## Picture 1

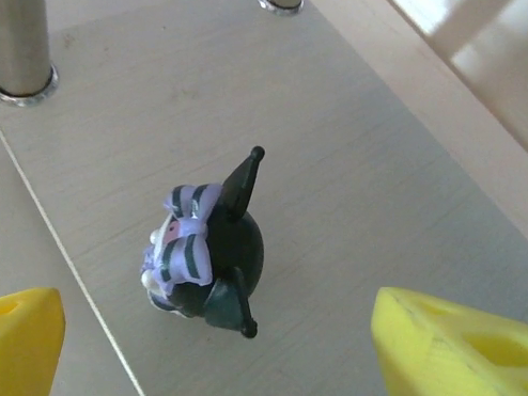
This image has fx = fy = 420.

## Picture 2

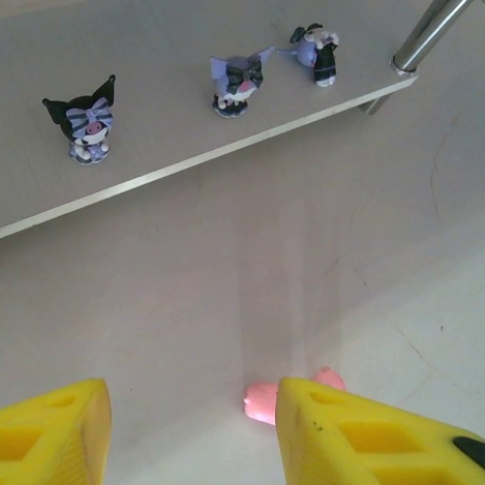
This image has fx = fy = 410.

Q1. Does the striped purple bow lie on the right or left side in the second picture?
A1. left

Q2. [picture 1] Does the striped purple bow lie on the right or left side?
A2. left

